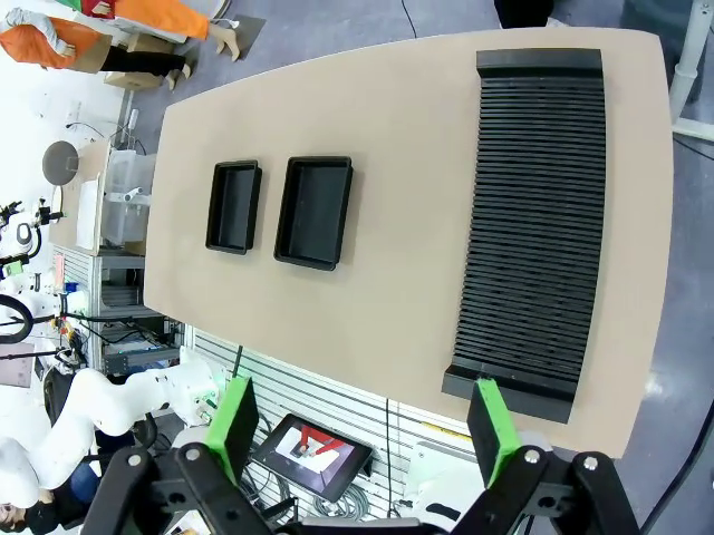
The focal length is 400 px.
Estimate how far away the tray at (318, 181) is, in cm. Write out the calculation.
Actual size ~ 19.2 cm
Edge pixels: (305, 266), (321, 157)
Size in pixels = sqrt((321 - 305)**2 + (266 - 157)**2) = 110 px
Distance = focal length * actual size / size in pixels = 400 * 19.2 / 110 = 69.8 cm
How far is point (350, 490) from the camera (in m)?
0.817
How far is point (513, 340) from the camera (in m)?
0.493
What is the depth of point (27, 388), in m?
2.249
